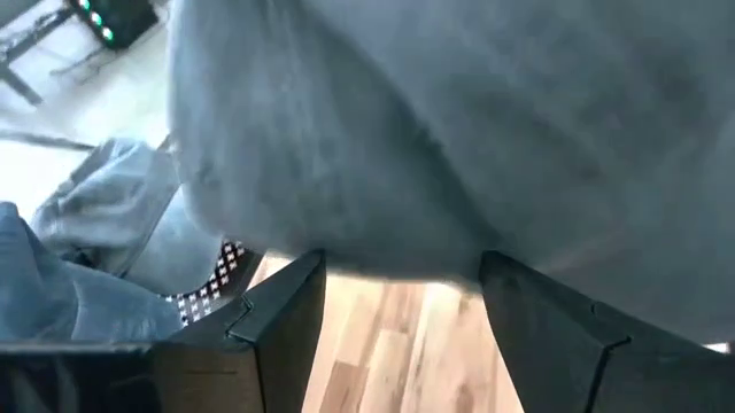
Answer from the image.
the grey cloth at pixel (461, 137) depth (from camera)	3.6 in
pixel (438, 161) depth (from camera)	3.7 in
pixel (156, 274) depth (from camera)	13.6 in
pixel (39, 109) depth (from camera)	104.2 in
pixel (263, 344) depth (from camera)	2.4 in
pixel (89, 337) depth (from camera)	10.9 in
